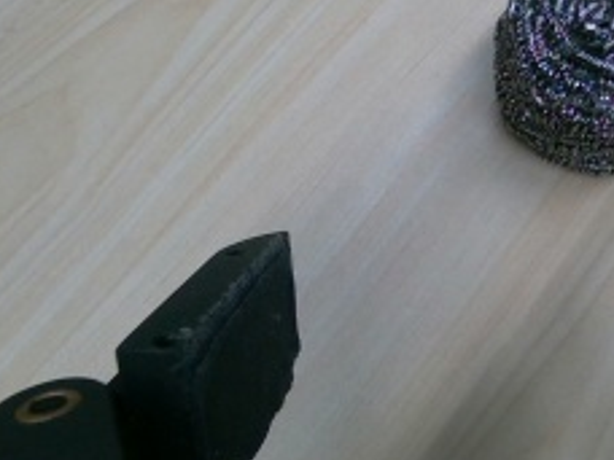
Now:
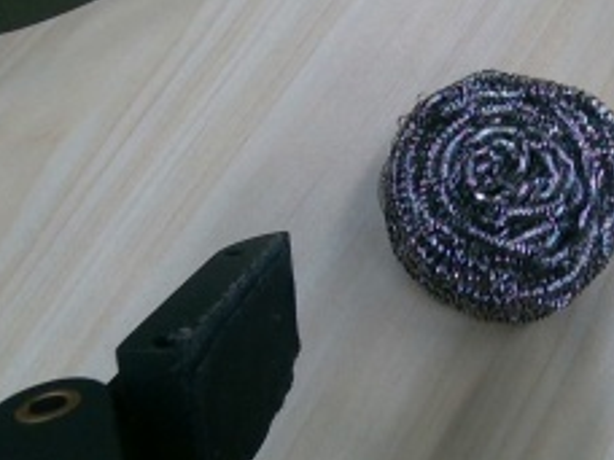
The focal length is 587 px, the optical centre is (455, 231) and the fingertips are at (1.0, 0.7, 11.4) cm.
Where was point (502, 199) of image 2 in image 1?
[609, 31]
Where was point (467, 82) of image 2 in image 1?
out of view
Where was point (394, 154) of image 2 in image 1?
[512, 3]
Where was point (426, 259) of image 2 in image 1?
[537, 82]
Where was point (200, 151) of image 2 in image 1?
[328, 22]
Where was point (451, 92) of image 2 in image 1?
out of view
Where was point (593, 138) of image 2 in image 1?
out of view
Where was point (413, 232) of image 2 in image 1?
[526, 59]
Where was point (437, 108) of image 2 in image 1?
out of view
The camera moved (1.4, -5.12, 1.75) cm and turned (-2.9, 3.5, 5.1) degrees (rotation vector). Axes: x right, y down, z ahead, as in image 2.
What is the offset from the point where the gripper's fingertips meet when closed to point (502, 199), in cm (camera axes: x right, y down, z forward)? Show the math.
In image 1: (609, 31)
Lens distortion: small
With the camera's turn undone = (609, 31) rotated by (2.9, -3.5, -5.1) degrees = (554, -11)
Disparity in y = -11 - 199 = -210 px
Pixels from centre = -11 - 231 = -242 px
Depth = (focal length * move down - pixels from centre * move ahead) / disparity = (587 * (-5.12) - (-242) * 1.75) / (-210) = (-3005.44 - (-423.5)) / (-210) = -2581.94 / (-210) = 12.3 cm
Right of the camera = (x - centre x) * depth / focal length = (502 - 455) * 12.3 / 587 = 1.0 cm
Down from the camera = (y - centre y) * depth / focal length = (199 - 231) * 12.3 / 587 = -0.7 cm
From the fingertips = (right, down, depth) - fingertips = (1.0, -0.7, 12.3) - (1.0, 0.7, 11.4) = (0.0, -1.4, 0.9) cm
Between the fingers? maybe
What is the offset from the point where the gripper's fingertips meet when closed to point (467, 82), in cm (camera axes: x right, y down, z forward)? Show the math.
In image 1: out of view, so can't triangulate
Estimated depth: about 13.7 cm
Right of the camera = (x - centre x) * depth / focal length = (467 - 455) * 13.7 / 587 = 0.3 cm
Down from the camera = (y - centre y) * depth / focal length = (82 - 231) * 13.7 / 587 = -3.5 cm
From the fingertips = (right, down, depth) - fingertips = (0.3, -3.5, 13.7) - (1.0, 0.7, 11.4) = (-0.7, -4.2, 2.3) cm
Between the fingers? no
